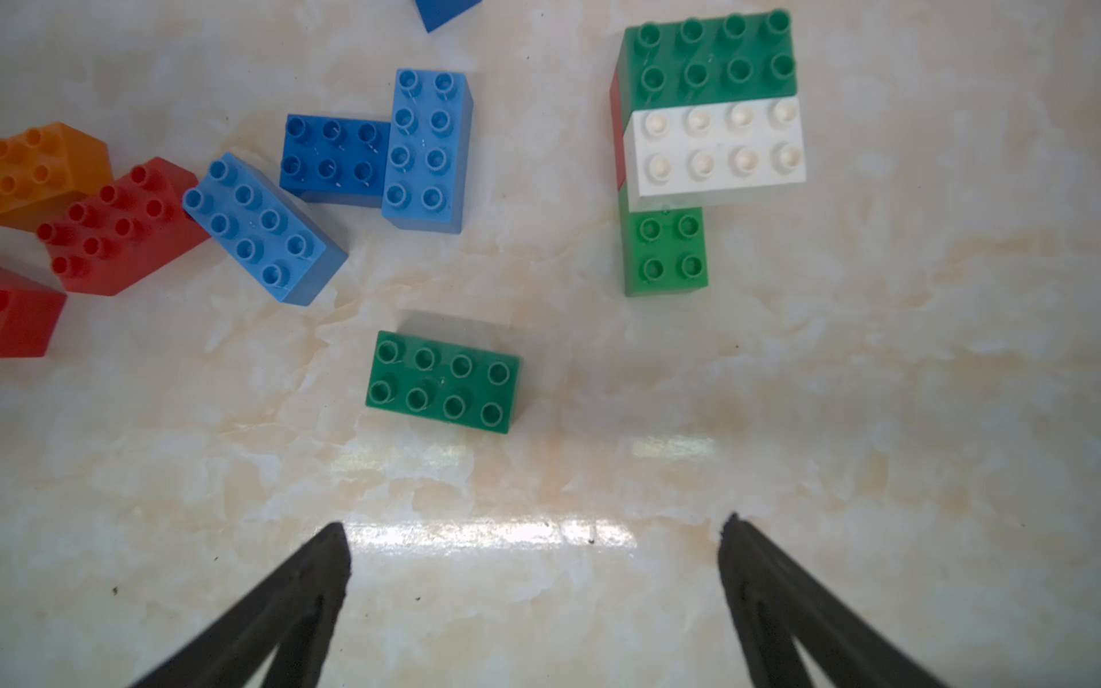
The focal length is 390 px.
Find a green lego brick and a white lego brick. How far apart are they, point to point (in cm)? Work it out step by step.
Green lego brick: at (437, 380), depth ≈ 17.0 cm
White lego brick: at (697, 151), depth ≈ 15.3 cm
Difference across the image ≈ 13.9 cm
Depth difference = 17.0 − 15.3 = 1.7 cm
Distance = √(difference across the image² + depth difference²) = √(13.9² + 1.7²) = 14.0 cm
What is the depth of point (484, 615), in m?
0.186
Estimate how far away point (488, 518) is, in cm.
18.8
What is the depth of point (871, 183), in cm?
19.0
